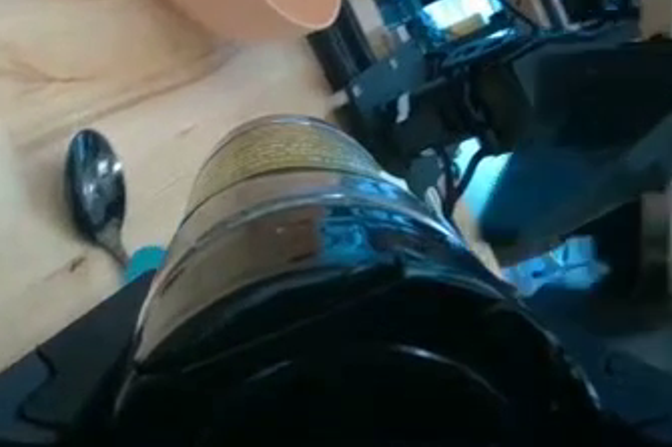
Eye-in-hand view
**Planning a pinch grasp on the metal spoon near (95, 171): how wide is it?
a: 1 in b: 2 in**
a: 1 in

**Compute the real length of the metal spoon near (95, 171).
a: 2 in b: 3 in**
a: 2 in

**How far away from the viewer does the metal spoon near (95, 171) sit?
a: 11 in b: 6 in**
a: 11 in

